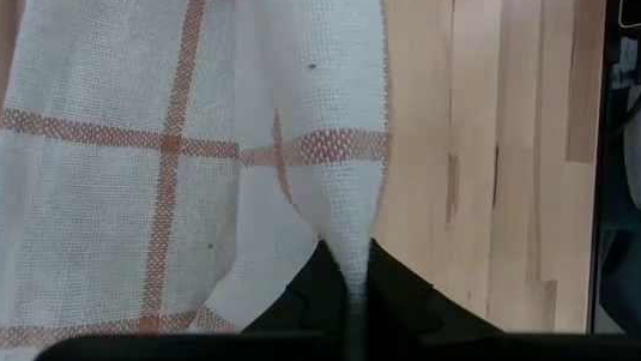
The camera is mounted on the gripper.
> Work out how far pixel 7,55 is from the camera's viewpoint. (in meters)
0.124
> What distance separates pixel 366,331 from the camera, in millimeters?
84
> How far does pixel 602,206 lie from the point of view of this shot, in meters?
0.340
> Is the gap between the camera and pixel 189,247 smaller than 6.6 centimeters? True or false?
False.
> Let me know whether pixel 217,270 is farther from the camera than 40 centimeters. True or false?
False.
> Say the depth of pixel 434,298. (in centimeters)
7.1
